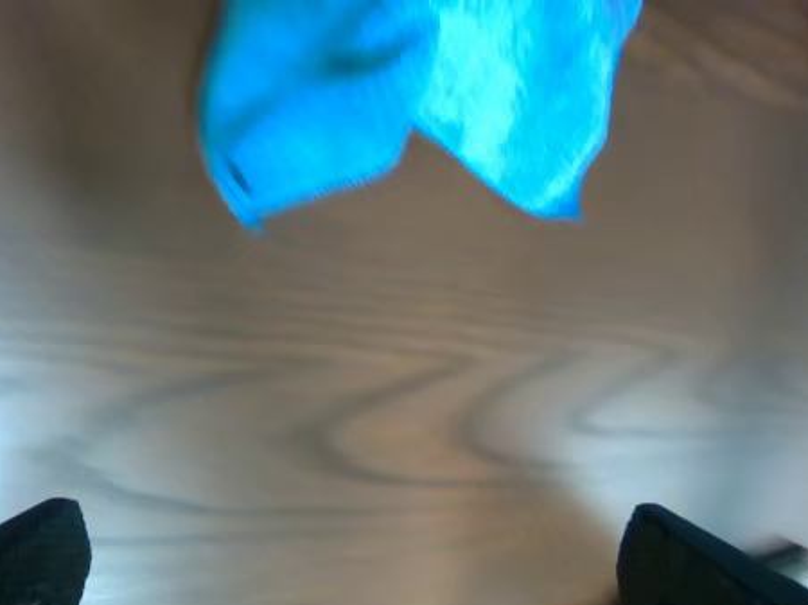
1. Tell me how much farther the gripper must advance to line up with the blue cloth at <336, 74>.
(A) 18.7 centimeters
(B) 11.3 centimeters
(A) 18.7 centimeters
